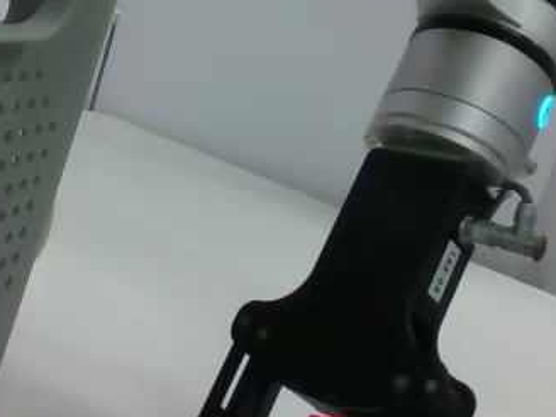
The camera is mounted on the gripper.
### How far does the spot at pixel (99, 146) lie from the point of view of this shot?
823 millimetres

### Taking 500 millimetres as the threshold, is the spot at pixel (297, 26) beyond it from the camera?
yes

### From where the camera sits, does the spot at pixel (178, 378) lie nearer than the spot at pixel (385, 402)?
no

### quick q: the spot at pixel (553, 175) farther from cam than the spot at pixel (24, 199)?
yes

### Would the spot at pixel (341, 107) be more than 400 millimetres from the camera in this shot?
yes

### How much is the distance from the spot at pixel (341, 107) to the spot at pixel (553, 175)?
179 millimetres

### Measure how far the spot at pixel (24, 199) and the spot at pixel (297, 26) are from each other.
554 millimetres

